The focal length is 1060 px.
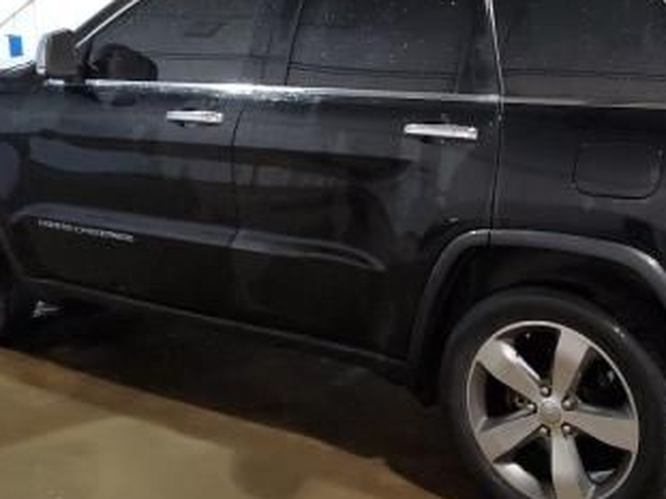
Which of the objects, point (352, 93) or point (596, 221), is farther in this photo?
point (352, 93)

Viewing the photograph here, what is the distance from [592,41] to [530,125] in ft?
0.90

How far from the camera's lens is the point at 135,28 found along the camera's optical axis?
382cm

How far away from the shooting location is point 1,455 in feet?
11.9

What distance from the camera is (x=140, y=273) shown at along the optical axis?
3806mm

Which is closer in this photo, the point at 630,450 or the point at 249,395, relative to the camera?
the point at 630,450

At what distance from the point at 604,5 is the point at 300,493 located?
66.2 inches

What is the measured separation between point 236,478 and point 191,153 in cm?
105

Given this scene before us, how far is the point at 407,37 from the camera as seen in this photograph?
3.11 metres

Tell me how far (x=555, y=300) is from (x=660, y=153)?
1.57ft

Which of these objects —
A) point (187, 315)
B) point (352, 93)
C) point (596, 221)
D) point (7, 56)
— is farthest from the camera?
point (7, 56)

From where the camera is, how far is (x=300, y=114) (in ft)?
10.7

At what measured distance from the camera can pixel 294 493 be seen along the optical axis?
3259mm

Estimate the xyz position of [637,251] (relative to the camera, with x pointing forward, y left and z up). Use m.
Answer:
(2.56, -0.75, -0.01)

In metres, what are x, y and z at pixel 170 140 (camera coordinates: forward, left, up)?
(3.61, 0.53, 0.36)

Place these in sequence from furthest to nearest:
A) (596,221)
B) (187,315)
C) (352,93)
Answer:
1. (187,315)
2. (352,93)
3. (596,221)

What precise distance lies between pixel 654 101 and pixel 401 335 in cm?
102

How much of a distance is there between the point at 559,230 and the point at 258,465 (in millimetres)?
1333

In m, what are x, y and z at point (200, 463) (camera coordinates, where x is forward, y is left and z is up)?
(3.48, 0.41, -0.68)

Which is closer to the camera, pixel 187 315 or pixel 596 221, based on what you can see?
pixel 596 221

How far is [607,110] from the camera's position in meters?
2.65

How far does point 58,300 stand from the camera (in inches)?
167

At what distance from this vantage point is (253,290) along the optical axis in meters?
3.46
